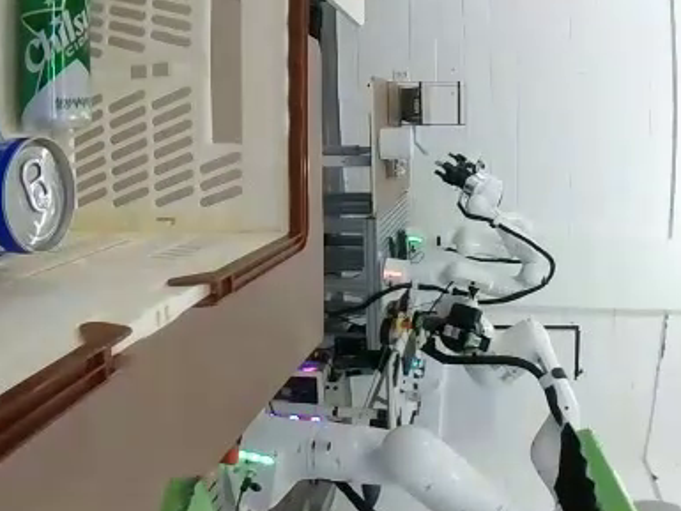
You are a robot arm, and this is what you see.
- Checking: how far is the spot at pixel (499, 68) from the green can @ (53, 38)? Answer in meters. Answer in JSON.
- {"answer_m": 4.33}
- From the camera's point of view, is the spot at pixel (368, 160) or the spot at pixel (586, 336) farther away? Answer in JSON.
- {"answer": "spot at pixel (586, 336)"}
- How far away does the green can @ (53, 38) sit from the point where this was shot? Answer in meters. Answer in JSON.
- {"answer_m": 0.39}
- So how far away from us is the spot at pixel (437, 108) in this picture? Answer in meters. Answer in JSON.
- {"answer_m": 3.18}
